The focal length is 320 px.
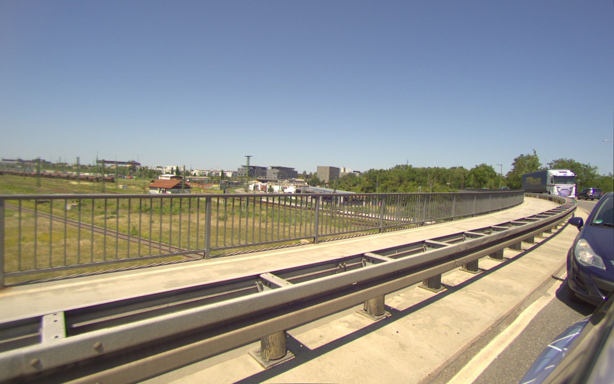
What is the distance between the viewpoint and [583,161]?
244 feet

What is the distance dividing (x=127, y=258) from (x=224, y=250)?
10816 mm

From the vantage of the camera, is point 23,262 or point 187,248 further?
point 187,248

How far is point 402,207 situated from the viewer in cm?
876

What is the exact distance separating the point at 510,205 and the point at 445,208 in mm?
10244

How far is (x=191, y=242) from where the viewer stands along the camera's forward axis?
4417 cm

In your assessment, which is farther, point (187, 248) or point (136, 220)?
point (136, 220)

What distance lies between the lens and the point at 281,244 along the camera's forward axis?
44622 mm

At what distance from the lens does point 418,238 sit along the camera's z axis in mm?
7544

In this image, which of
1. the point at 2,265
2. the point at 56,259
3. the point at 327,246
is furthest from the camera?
the point at 327,246

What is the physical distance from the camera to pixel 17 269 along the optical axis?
2950cm

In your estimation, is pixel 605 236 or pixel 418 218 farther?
pixel 418 218

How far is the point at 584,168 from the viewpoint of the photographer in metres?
72.5

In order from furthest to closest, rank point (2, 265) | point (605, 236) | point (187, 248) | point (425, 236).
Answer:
point (187, 248) → point (2, 265) → point (425, 236) → point (605, 236)

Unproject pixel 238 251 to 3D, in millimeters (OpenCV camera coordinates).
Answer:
(-8042, 7581, 39692)

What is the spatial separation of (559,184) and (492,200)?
37.4 metres

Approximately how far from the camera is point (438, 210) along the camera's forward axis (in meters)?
10.3

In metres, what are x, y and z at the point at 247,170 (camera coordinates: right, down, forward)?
(-13.17, -4.25, 76.29)

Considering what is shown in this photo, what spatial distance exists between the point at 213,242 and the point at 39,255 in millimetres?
18750

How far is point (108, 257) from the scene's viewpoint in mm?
34499

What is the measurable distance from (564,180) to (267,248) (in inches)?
1589

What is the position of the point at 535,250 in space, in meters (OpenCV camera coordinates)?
(5.02, 1.30, 6.85)

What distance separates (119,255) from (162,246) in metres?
7.40
